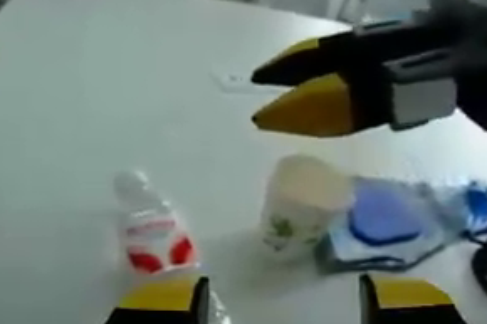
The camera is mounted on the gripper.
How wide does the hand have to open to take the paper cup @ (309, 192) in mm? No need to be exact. 63 mm
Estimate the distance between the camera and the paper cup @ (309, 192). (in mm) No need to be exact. 283 mm
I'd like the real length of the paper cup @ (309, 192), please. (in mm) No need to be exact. 92 mm
